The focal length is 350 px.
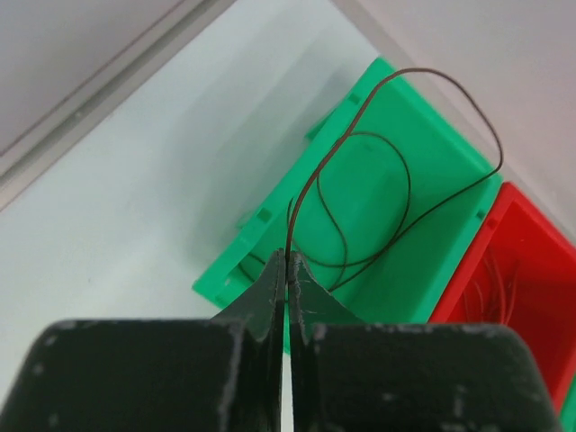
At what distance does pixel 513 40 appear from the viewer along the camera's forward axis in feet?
0.857

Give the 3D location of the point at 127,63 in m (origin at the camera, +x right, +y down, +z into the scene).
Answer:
(-0.126, -0.119, 0.267)

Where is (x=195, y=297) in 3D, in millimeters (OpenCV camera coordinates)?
(-66, 54, 243)

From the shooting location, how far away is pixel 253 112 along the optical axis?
10.58 inches

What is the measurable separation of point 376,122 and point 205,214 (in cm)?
13.9

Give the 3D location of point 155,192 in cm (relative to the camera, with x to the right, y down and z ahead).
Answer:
(-9.4, -1.8, 24.2)

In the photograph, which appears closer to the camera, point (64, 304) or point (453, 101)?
point (64, 304)

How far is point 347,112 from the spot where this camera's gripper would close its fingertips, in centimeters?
10.2

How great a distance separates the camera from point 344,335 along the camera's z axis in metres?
0.034

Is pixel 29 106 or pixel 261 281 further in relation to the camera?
pixel 29 106

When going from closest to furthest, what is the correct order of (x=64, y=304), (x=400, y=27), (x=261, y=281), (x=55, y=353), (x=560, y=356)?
(x=55, y=353)
(x=261, y=281)
(x=64, y=304)
(x=560, y=356)
(x=400, y=27)

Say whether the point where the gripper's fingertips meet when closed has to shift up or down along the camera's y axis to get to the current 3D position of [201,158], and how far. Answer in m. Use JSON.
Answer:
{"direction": "up", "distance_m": 0.061}

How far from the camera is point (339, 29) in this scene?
29.9 centimetres

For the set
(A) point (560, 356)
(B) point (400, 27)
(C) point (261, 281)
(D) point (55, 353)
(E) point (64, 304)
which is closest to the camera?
(D) point (55, 353)

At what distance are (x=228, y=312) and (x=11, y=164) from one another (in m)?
0.218

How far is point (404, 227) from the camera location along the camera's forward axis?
0.938 feet

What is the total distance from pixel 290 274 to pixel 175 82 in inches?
7.88

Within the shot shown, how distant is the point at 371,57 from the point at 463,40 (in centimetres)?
7.4

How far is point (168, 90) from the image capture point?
0.252 m

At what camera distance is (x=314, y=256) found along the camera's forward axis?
271 millimetres

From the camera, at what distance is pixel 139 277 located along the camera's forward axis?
9.23 inches

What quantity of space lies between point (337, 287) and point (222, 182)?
0.119m

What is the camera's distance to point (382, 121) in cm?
24.7

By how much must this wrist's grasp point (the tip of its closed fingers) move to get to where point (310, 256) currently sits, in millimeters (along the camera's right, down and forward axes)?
(16, 11, 120)

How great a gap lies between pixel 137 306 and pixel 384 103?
0.212 meters

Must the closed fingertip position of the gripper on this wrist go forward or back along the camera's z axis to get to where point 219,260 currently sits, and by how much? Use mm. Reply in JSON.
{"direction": "forward", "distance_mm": 45}

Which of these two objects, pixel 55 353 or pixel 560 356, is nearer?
pixel 55 353
